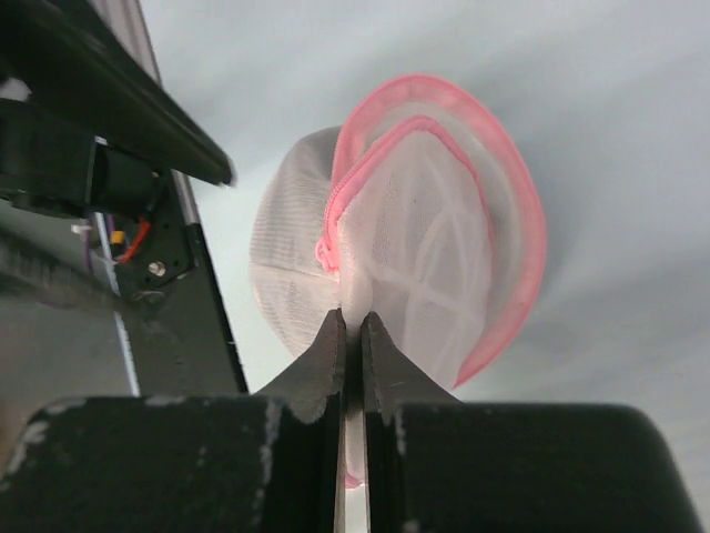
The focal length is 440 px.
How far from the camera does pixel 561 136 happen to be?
11.56 inches

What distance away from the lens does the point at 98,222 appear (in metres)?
0.47

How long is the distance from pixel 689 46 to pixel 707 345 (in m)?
0.18

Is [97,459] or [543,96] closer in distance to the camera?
[97,459]

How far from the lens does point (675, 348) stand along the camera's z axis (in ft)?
0.84

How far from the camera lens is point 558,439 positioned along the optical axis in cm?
3.3

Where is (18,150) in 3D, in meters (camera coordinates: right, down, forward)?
(-0.245, -0.084, 0.319)

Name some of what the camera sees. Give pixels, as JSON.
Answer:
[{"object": "laundry bag", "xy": [433, 255]}]

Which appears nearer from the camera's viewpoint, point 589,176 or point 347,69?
point 589,176

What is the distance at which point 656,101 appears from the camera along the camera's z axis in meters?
0.27

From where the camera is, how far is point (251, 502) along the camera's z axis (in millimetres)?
31

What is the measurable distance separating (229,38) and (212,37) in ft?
0.07

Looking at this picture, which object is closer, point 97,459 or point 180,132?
point 97,459

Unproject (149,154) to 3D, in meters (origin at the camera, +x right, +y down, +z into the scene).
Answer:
(-0.074, -0.040, 0.160)

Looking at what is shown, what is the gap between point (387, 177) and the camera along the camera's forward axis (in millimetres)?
150

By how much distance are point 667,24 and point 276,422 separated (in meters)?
0.35

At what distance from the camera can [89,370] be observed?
1.536 feet

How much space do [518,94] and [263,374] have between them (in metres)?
0.30
